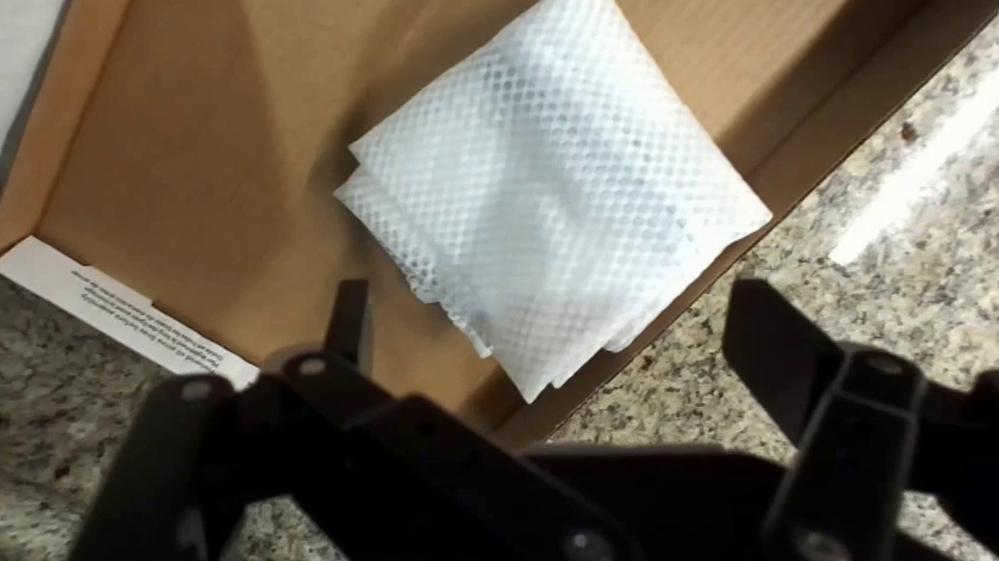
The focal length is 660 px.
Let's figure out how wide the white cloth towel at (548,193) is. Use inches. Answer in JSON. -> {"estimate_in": 6.4}
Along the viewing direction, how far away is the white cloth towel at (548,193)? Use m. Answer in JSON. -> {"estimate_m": 0.315}
